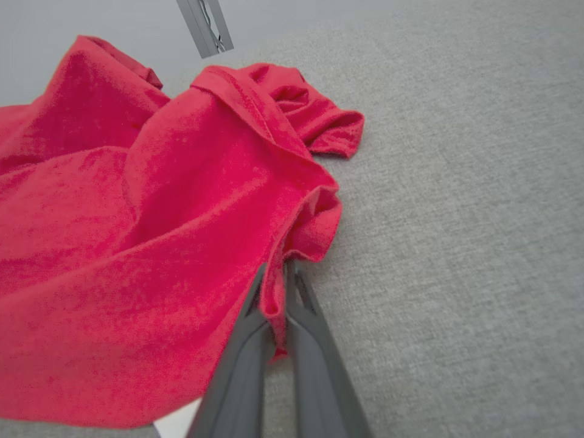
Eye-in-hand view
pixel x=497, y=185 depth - 131mm
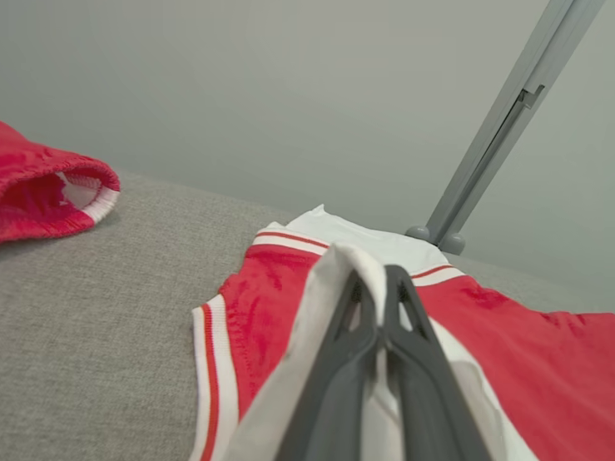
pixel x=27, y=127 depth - 574mm
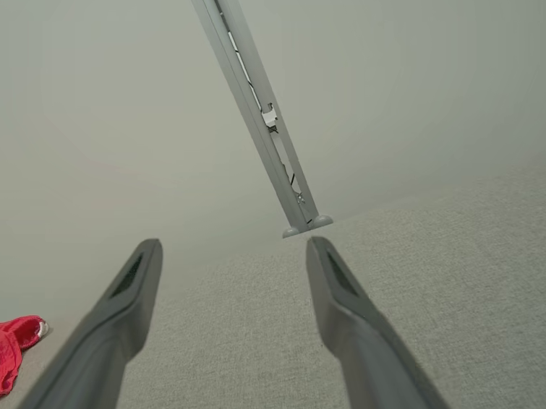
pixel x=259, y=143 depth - 721mm
